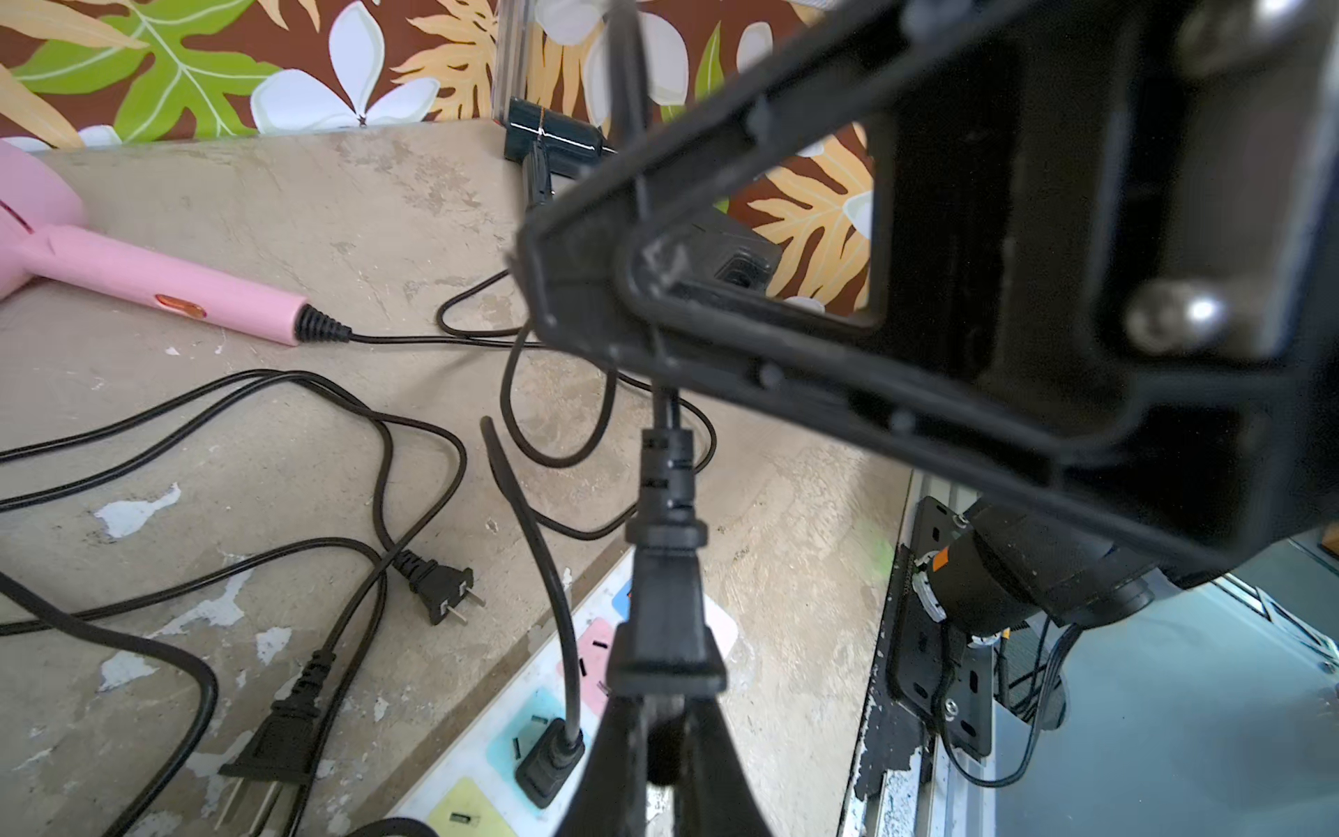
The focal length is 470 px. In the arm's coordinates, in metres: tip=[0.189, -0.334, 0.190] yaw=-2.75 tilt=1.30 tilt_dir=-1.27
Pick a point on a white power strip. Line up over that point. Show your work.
White power strip: pixel (508, 724)
Going straight down, the gripper lands at: (544, 809)
Offset right in the picture ≈ -0.020 m
Offset up in the picture ≈ 0.027 m
Picture right, in the arm's axes = (cos(yaw), sin(yaw)) = (cos(-2.75), sin(-2.75)) = (-0.924, -0.382)
Picture up, in the arm's axes = (-sin(yaw), cos(yaw)) = (0.382, -0.924)
Move = offset right · picture right + offset up · picture up = -0.020 · (-0.924, -0.382) + 0.027 · (0.382, -0.924) = (0.029, -0.017) m
Goal = tip + move = (0.189, -0.334) + (0.029, -0.017) = (0.218, -0.351) m
Length of the move = √(0.029² + (-0.017)²) = 0.034 m
Lined up already (within 0.02 m)? 0.034 ≥ 0.02, so no
